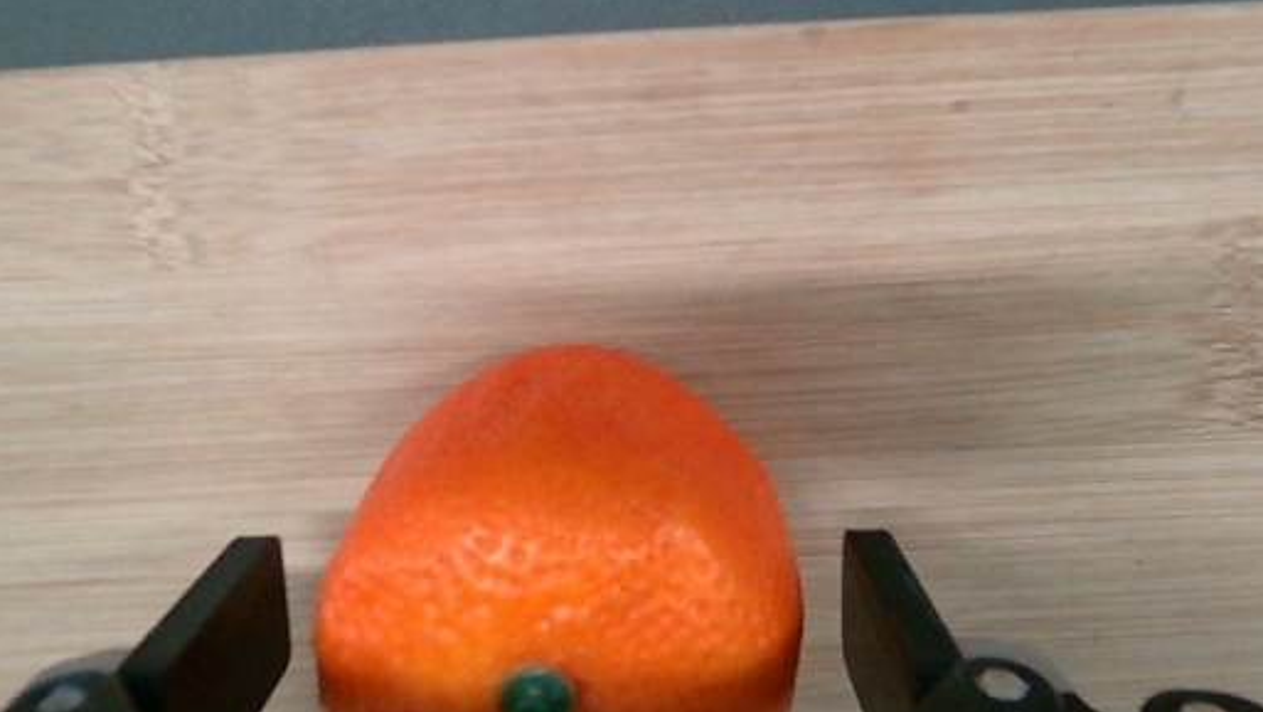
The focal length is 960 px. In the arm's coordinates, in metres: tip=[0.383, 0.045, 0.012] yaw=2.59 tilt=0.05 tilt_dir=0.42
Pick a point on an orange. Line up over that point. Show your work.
Orange: at (557, 619)
Where the gripper would land: (567, 595)
Offset right in the image ≈ 0.004 m
Offset up in the image ≈ 0.025 m, ignoring height (the point only appears below the landing spot because of the viewpoint)
Image right, in the arm's axes = (cos(yaw), sin(yaw)) = (cos(2.59), sin(2.59)) = (-0.852, 0.524)
Image up, in the arm's axes = (-sin(yaw), cos(yaw)) = (-0.524, -0.852)
Move = offset right × image right + offset up × image up = 0.004 × (-0.852, 0.524) + 0.025 × (-0.524, -0.852) = (-0.017, -0.019) m
New position = tip + move = (0.383, 0.045) + (-0.017, -0.019) = (0.366, 0.026) m
Distance to move = √((-0.017)² + (-0.019)²) = 0.025 m
Already lined up (within 0.02 m)? 0.025 ≥ 0.02, so no
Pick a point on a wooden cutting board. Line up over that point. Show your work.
Wooden cutting board: at (1040, 291)
Where the gripper would land: (567, 595)
Offset right in the image ≈ 0.080 m
Offset up in the image ≈ 0.051 m
Image right, in the arm's axes = (cos(yaw), sin(yaw)) = (cos(2.59), sin(2.59)) = (-0.852, 0.524)
Image up, in the arm's axes = (-sin(yaw), cos(yaw)) = (-0.524, -0.852)
Move = offset right × image right + offset up × image up = 0.080 × (-0.852, 0.524) + 0.051 × (-0.524, -0.852) = (-0.095, -0.002) m
New position = tip + move = (0.383, 0.045) + (-0.095, -0.002) = (0.288, 0.043) m
Distance to move = √((-0.095)² + (-0.002)²) = 0.095 m
Already lined up (within 0.02 m)? 0.095 ≥ 0.02, so no
